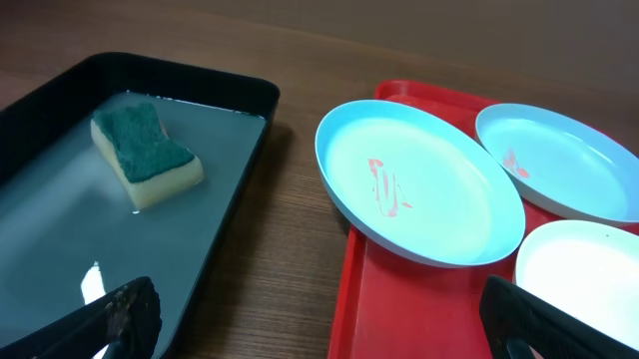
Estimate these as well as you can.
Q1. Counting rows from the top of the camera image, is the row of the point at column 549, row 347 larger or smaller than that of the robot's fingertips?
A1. Larger.

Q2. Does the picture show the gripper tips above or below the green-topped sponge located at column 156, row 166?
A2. Below.

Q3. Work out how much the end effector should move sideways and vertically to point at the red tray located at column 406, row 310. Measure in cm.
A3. Right by 5.7cm; down by 9.7cm.

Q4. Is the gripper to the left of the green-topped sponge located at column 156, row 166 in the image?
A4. Nope.

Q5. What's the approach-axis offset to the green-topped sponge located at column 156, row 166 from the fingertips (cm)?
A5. Roughly 14.2cm.

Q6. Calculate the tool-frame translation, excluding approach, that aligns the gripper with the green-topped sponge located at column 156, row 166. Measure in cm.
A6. Left by 11.7cm; down by 2.1cm.

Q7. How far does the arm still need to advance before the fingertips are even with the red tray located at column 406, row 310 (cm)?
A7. Roughly 8.1cm.

